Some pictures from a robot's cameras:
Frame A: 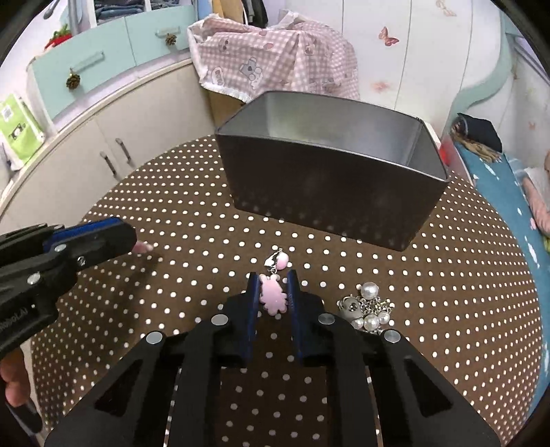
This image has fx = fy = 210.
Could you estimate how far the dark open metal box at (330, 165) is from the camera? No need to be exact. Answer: About 11 cm
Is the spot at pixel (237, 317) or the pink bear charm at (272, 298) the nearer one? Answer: The spot at pixel (237, 317)
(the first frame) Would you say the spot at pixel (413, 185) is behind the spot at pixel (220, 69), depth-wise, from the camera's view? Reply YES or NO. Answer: NO
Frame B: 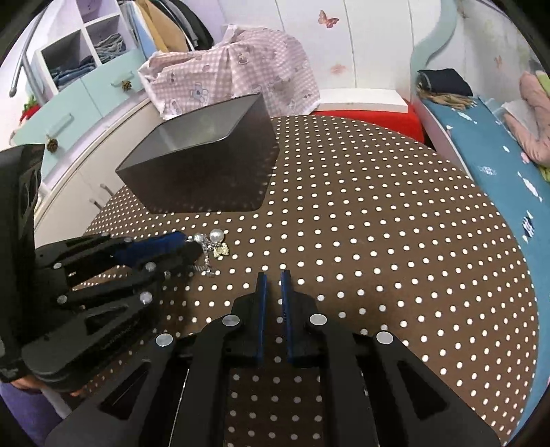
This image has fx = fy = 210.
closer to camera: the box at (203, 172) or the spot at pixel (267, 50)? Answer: The box at (203, 172)
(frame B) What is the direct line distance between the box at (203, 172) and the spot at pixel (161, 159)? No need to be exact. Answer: About 4 cm
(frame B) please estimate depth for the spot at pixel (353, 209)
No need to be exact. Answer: About 15 cm
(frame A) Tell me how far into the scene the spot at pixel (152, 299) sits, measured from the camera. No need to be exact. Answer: About 13 cm
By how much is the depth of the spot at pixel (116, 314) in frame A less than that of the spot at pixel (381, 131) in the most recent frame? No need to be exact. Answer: 8 cm
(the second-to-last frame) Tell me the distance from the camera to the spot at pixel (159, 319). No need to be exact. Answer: About 12 cm
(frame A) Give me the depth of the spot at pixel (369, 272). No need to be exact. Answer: About 13 cm
